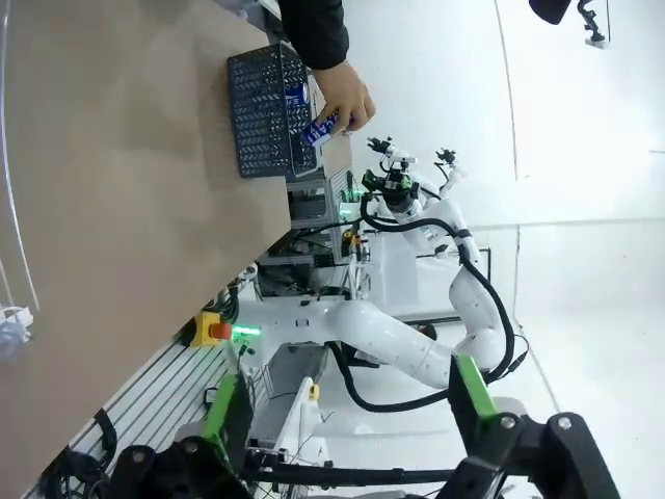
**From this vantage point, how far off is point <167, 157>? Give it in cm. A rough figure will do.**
Looks like 53 cm.

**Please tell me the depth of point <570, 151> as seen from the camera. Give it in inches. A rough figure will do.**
Roughly 152 in.

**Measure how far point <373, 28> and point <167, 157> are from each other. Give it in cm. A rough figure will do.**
Straight line: 446 cm.

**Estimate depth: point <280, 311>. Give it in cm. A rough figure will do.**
98 cm, roughly.

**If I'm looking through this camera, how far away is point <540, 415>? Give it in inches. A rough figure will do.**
It's roughly 121 in from the lens.

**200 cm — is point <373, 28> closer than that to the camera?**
no

